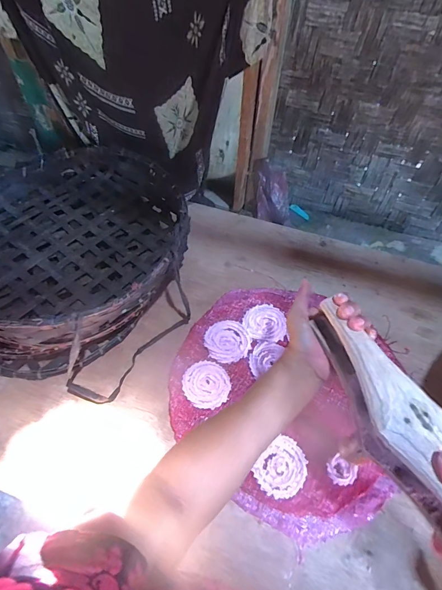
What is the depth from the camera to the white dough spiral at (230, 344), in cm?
59.4
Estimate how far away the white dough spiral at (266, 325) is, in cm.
61.0
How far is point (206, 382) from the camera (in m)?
0.547
